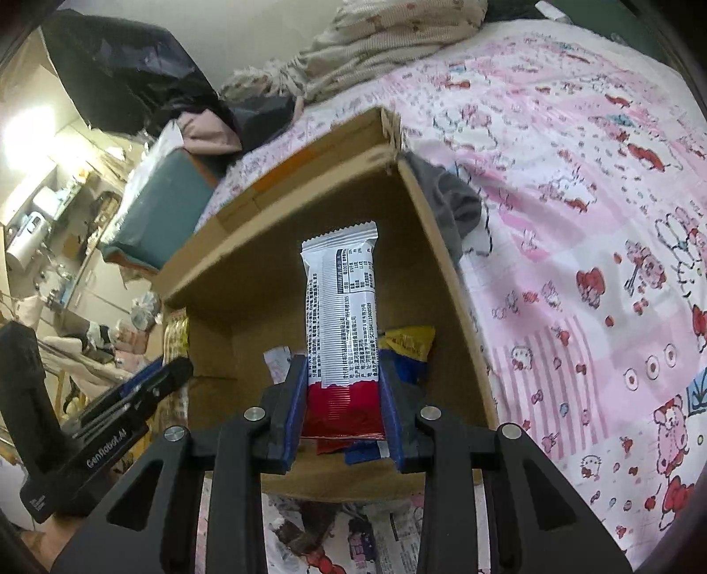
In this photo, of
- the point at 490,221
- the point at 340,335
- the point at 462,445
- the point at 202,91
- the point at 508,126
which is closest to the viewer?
the point at 462,445

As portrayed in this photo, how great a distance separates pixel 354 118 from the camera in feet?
0.91

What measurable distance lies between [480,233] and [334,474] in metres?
0.24

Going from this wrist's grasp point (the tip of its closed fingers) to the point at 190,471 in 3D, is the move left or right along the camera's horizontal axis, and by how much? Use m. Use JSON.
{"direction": "left", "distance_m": 0.044}

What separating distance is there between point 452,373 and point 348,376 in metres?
0.12

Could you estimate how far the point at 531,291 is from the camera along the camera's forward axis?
0.18 m

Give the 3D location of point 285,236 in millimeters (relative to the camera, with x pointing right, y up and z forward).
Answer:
(-44, 44, 202)

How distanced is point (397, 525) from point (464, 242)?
263 mm

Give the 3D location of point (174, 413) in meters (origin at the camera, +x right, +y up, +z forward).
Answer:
(-0.127, -0.091, 0.163)

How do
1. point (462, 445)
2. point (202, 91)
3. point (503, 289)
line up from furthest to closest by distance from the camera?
point (202, 91), point (503, 289), point (462, 445)

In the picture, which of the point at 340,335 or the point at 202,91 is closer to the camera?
the point at 340,335

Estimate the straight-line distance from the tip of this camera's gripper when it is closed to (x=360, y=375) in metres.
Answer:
0.02

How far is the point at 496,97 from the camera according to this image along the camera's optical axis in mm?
295

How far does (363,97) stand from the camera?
1.794 ft

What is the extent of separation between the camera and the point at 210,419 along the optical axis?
260mm

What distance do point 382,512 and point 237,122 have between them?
97.2cm

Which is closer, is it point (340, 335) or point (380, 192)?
point (340, 335)

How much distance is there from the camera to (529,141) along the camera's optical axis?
23.4 cm

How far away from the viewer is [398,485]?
0.395ft

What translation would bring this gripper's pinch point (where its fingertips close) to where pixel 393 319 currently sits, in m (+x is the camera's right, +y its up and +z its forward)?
(0.043, 0.015, 0.104)

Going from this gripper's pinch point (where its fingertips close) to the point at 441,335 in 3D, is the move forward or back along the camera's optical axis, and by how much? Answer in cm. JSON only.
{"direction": "forward", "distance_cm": 8.0}

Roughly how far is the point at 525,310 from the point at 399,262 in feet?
0.39

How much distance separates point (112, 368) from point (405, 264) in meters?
1.75

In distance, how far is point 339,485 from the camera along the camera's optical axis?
142 mm

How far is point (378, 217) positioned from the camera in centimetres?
19.7

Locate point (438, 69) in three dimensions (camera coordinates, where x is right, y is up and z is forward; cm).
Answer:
(21.6, 50.4, 42.8)

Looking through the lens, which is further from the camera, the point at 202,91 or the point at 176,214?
the point at 202,91
